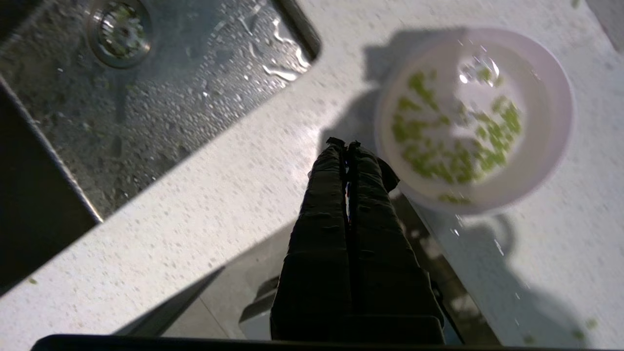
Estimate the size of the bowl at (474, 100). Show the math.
Real size ≈ 12.3 cm
Edge pixels: (474, 28), (474, 214)
Apparent size = 214 − 28 = 186 px
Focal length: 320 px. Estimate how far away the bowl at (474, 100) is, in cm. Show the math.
Depth = focal length × real size / apparent size = 320 × 12.3 / 186 = 21.2 cm
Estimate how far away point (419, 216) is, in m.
0.269
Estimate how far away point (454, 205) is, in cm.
22.9
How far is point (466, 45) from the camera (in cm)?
21.3
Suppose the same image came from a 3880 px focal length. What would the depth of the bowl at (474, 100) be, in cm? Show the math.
Depth = focal length × real size / apparent size = 3880 × 12.3 / 186 = 256.6 cm
